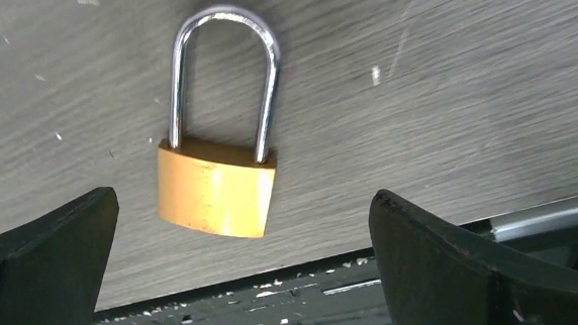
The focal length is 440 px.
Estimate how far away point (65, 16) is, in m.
0.188
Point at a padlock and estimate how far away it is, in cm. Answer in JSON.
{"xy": [216, 177], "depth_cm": 20.7}
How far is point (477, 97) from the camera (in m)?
0.183
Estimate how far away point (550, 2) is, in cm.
15.9
